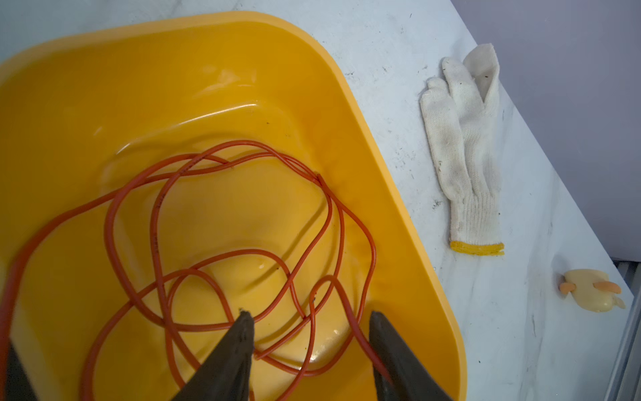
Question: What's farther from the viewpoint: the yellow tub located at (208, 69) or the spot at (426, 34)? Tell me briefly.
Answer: The spot at (426, 34) is the more distant one.

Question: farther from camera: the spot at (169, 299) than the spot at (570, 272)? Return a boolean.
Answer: False

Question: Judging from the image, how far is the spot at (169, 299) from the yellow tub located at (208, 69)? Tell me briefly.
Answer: Roughly 13.2 cm in a straight line.

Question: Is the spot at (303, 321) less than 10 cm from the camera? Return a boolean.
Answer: False

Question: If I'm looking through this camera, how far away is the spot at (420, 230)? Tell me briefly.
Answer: 21.4 cm or so.

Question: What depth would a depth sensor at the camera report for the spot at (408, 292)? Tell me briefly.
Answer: Depth: 14.9 cm.

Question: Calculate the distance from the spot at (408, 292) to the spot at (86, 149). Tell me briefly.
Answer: I get 20.2 cm.

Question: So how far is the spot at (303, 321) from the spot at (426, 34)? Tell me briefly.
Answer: Approximately 30.5 cm.

